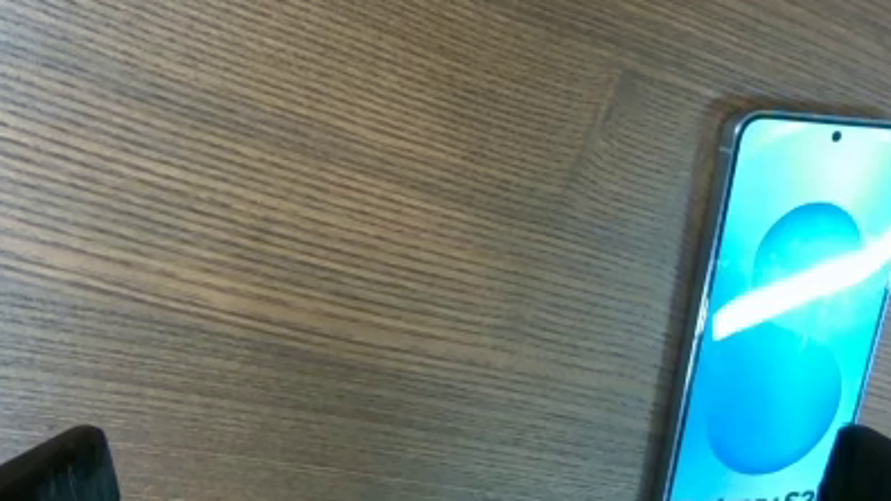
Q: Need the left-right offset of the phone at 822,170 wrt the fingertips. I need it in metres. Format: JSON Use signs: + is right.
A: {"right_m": 0.106}
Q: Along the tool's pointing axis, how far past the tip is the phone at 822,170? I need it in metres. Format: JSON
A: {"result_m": 0.134}
